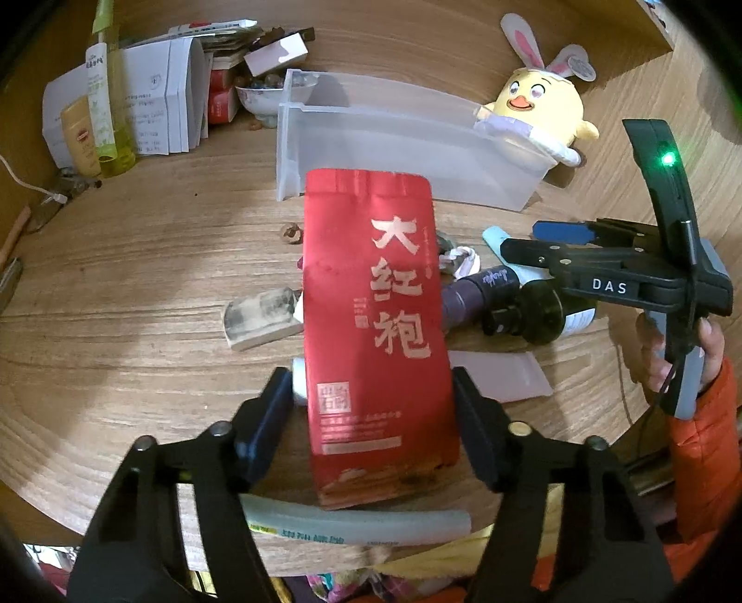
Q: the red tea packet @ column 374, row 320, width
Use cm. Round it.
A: around 5 centimeters
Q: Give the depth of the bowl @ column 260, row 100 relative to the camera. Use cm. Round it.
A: around 25 centimeters
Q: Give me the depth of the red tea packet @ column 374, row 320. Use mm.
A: around 103 millimeters
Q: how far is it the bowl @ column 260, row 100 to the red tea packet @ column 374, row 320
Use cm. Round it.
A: around 31 centimeters
